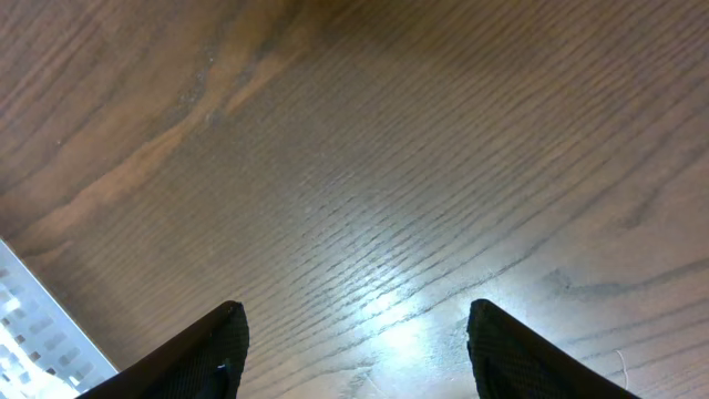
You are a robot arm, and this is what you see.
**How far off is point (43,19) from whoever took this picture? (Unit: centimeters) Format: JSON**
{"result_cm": 19.7}

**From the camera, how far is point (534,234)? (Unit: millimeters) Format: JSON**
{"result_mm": 201}

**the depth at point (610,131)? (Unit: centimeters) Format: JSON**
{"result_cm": 18.2}

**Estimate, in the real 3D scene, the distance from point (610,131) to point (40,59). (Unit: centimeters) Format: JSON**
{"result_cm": 31.4}

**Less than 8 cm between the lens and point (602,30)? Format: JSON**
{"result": false}

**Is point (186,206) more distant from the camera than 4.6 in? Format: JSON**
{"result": true}

